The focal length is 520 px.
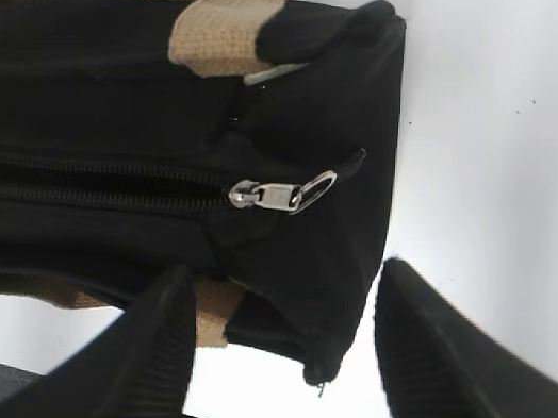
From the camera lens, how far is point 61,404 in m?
0.069

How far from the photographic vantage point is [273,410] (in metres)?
0.373

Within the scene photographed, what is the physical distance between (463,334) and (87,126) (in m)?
0.121

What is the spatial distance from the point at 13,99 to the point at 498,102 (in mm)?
253

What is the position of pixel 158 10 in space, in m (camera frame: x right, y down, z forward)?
(-0.056, -0.092, 0.241)

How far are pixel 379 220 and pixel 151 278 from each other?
0.542 feet

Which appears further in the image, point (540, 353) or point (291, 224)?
point (540, 353)

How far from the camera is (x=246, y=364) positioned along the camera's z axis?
369 mm

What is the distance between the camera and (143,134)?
0.154 m

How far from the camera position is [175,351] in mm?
103

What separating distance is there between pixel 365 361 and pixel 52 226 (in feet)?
0.814

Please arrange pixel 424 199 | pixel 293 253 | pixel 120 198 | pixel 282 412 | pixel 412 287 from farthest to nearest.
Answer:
pixel 282 412 → pixel 424 199 → pixel 293 253 → pixel 120 198 → pixel 412 287

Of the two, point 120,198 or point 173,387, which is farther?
point 120,198

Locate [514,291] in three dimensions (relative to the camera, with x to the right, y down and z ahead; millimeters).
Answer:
(146, 51, 323)

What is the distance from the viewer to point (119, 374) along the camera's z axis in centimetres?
7.7

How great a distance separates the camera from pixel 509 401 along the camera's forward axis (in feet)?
0.225

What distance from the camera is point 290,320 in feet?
0.549

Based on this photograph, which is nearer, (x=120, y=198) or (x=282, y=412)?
(x=120, y=198)

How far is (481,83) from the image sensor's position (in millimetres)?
301

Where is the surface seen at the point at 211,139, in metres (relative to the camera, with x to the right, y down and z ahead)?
(-0.020, -0.020, 0.152)

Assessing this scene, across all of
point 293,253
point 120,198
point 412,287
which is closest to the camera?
point 412,287

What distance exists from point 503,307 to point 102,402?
30.7cm

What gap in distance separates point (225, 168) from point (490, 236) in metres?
0.223
